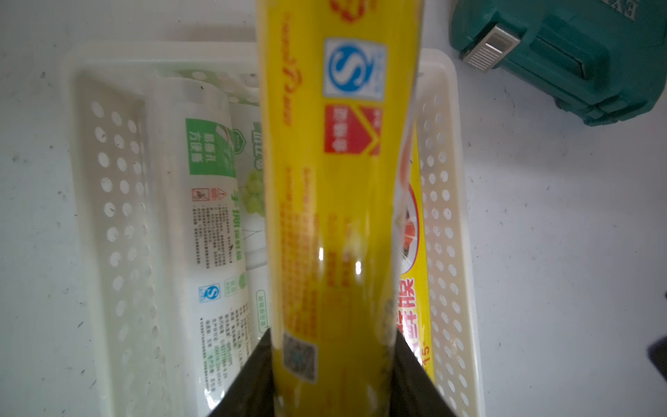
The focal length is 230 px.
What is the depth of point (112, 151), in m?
0.151
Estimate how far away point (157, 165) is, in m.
0.137
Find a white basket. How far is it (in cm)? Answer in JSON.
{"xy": [107, 70], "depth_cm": 13.9}
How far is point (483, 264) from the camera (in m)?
0.276
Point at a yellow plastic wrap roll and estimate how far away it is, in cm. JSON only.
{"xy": [339, 49], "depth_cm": 5.4}
